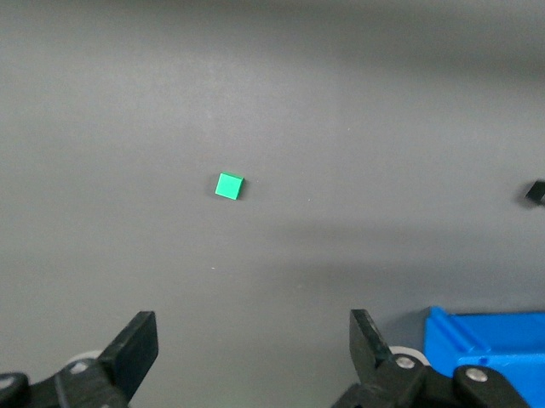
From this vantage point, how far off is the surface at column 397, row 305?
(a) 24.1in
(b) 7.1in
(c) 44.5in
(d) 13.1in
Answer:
(a) 24.1in
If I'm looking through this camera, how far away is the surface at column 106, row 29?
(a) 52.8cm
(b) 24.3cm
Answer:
(a) 52.8cm
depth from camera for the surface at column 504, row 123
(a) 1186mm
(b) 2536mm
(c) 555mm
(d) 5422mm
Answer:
(c) 555mm
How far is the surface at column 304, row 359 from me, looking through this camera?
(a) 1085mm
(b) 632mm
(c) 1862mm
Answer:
(b) 632mm
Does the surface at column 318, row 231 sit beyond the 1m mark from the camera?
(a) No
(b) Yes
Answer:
(a) No
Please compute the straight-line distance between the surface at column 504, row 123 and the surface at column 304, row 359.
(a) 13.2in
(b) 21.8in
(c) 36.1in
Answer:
(b) 21.8in
